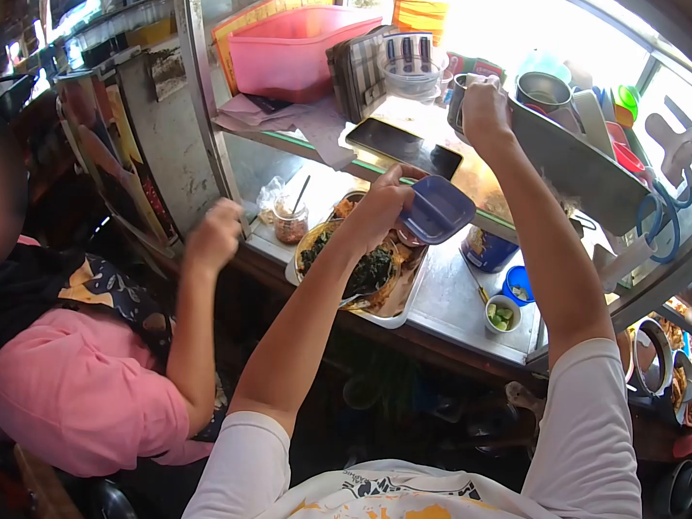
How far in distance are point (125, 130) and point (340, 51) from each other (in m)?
0.46

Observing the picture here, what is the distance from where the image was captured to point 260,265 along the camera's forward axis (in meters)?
0.80

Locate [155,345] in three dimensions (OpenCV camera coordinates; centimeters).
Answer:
(-31.5, 14.2, 40.4)

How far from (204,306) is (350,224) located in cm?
27.2

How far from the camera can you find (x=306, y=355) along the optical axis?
0.31 m

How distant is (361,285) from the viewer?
61.5cm

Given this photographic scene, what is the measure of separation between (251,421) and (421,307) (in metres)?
0.48

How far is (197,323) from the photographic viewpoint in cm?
39.5

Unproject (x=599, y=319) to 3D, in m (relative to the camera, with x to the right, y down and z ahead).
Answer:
(0.231, 0.060, 0.199)

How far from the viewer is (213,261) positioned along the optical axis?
0.44 m

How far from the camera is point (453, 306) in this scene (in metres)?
0.66

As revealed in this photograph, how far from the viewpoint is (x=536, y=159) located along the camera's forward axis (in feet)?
1.13

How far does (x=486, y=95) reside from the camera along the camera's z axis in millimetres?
293

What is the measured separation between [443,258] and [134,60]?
2.773ft

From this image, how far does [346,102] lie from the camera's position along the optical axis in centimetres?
41.0

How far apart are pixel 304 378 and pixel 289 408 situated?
0.129 ft

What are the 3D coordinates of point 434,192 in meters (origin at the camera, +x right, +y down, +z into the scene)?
(0.108, -0.082, 0.349)

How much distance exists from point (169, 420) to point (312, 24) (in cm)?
79.5
